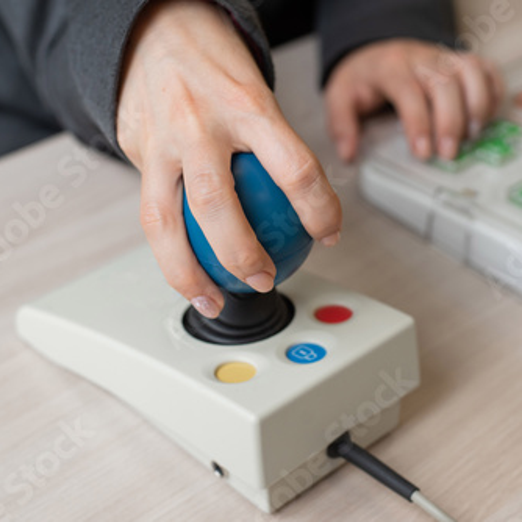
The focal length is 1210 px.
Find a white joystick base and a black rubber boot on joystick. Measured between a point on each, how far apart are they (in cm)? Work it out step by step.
White joystick base: at (255, 391), depth ~ 48.6 cm
Black rubber boot on joystick: at (243, 319), depth ~ 51.9 cm
Gap across the image ~ 2.8 cm
Depth gap = 51.9 - 48.6 = 3.3 cm
Total distance = sqrt(gap across the image**2 + depth gap**2) = sqrt(2.8**2 + 3.3**2) = 4.3 cm
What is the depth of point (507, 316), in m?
0.59
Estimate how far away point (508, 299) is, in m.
0.61
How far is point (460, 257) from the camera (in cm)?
63.3
